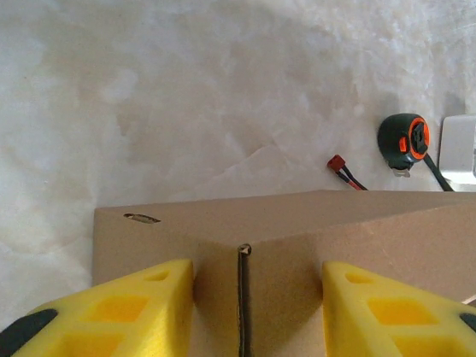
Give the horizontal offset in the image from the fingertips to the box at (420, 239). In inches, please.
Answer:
2.4 to the right
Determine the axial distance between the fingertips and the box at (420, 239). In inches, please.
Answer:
1.2
